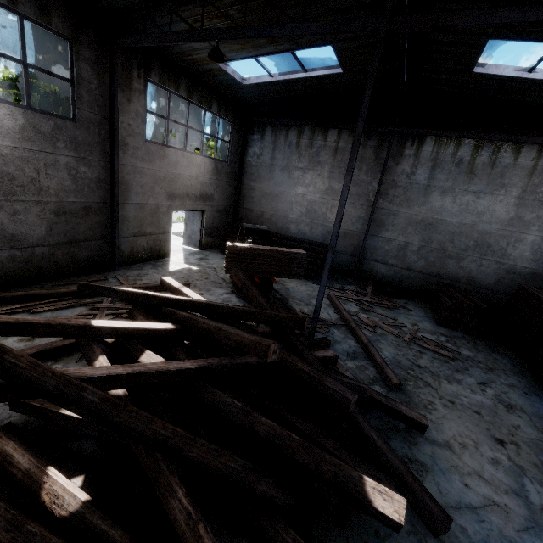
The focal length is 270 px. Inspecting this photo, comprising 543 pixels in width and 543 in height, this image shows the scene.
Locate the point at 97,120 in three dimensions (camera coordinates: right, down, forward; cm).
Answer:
(-548, -476, 853)

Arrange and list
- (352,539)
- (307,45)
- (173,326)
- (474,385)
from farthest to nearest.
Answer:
(307,45) → (474,385) → (173,326) → (352,539)

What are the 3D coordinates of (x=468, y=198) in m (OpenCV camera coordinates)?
(8.62, -3.17, 11.87)

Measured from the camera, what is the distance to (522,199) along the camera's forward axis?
11.1 meters

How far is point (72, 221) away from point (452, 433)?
37.7 ft

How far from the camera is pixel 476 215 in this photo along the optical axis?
11867 millimetres

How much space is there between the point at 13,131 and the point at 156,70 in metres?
5.32

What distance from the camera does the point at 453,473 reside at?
446 cm

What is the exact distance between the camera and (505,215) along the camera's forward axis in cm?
1146

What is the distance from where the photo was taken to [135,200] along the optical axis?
10508 mm

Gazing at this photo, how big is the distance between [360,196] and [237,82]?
25.3ft

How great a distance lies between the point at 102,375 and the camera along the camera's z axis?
342 centimetres

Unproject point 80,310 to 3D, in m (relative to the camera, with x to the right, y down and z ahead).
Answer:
(-5.12, 1.06, 7.27)

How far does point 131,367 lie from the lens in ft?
12.2

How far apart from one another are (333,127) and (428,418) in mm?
12941

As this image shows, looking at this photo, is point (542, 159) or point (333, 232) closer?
point (333, 232)

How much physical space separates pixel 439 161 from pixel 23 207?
1530 cm

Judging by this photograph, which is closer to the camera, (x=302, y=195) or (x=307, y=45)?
(x=307, y=45)

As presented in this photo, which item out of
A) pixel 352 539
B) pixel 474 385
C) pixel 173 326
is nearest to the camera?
pixel 352 539

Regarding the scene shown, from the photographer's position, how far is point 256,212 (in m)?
16.3

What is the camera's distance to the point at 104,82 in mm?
8445

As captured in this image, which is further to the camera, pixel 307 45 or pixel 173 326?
pixel 307 45

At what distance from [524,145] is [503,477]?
12155mm
